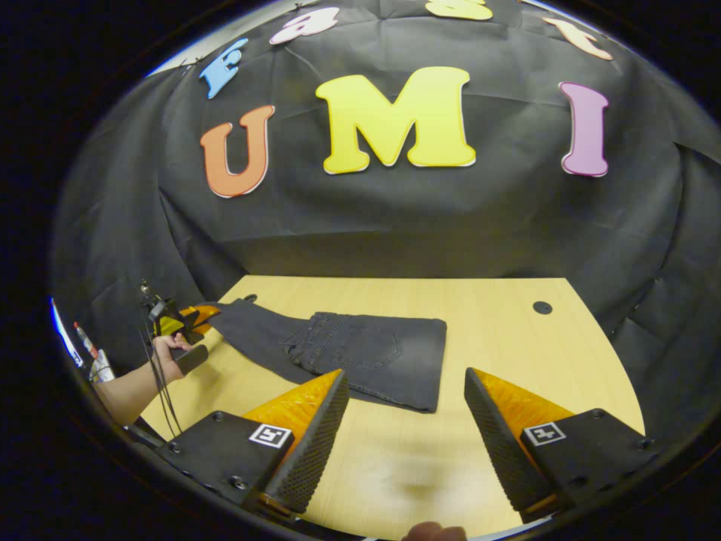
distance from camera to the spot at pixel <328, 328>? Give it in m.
Estimated at 0.501 m.
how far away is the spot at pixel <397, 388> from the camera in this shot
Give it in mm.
The depth is 355 mm.
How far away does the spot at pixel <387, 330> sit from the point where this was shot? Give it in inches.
It's roughly 18.7 in from the lens.
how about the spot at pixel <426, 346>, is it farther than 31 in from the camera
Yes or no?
no
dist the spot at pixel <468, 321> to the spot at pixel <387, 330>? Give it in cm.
They're about 19.2 cm apart.
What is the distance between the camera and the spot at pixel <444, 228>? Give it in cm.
Somewhere near 55.5 cm.
